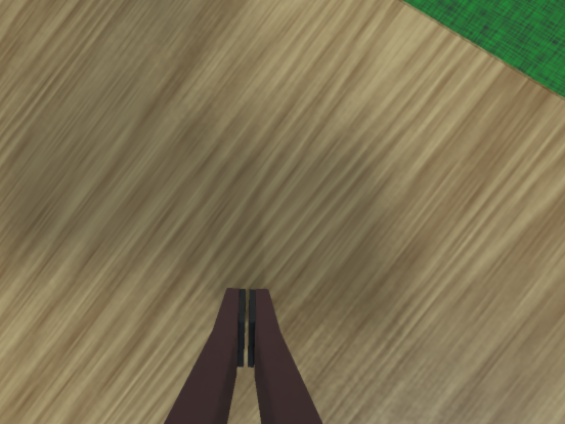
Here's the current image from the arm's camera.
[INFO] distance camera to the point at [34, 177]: 13.9 centimeters
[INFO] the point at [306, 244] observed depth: 13.2 centimeters
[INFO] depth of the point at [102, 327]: 13.4 centimeters
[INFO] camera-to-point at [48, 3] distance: 14.3 centimeters
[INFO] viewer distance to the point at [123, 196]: 13.6 centimeters
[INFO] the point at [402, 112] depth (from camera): 13.3 centimeters
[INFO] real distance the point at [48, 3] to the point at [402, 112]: 12.5 centimeters
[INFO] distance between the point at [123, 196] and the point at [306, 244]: 6.1 centimeters
